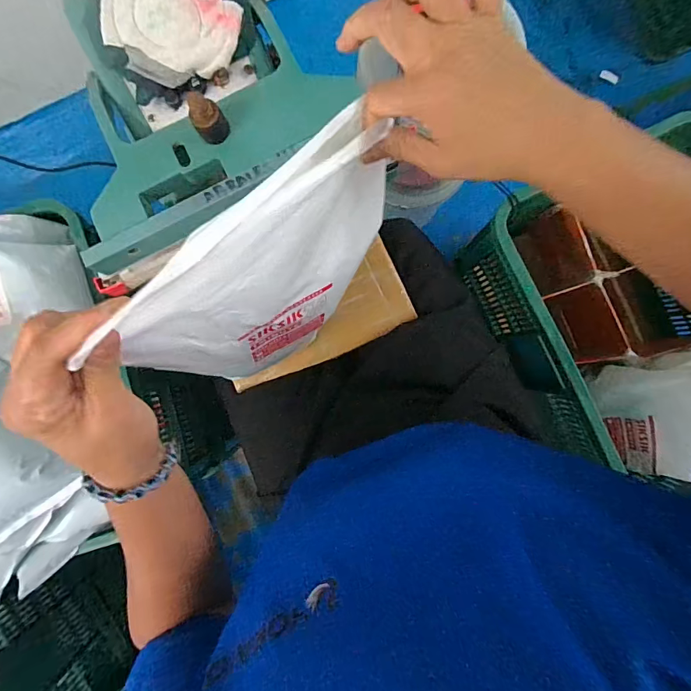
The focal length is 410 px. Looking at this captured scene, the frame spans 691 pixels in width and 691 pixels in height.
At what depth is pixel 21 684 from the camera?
2.235ft

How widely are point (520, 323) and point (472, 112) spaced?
1.685 ft

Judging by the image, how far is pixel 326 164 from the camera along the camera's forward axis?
25.2 centimetres

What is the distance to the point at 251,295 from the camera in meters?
0.297

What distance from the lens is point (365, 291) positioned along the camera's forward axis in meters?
0.587

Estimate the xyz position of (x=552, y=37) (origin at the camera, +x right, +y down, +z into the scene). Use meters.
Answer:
(0.677, -1.007, 1.330)

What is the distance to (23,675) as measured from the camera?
0.692 meters

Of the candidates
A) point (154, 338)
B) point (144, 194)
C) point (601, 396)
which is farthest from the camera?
point (601, 396)

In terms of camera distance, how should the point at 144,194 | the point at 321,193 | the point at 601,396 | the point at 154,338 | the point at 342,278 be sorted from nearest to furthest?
the point at 154,338, the point at 321,193, the point at 342,278, the point at 144,194, the point at 601,396

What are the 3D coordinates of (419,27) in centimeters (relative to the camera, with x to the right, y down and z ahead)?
(4.1, -17.8, 22.7)

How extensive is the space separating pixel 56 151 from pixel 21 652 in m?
1.201

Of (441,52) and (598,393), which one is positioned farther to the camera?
(598,393)

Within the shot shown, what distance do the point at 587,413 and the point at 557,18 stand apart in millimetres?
1387

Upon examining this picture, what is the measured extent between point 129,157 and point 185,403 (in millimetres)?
465

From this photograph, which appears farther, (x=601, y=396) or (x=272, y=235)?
(x=601, y=396)

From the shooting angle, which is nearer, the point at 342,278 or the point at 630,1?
the point at 342,278

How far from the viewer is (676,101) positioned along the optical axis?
3.656ft

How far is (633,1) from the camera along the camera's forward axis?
1.120 metres

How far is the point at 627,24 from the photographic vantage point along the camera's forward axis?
45.31 inches

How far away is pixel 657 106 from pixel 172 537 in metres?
1.575

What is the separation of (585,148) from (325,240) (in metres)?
0.178

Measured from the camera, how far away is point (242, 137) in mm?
421

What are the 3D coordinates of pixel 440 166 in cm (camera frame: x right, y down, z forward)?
(6.2, -11.7, 26.5)
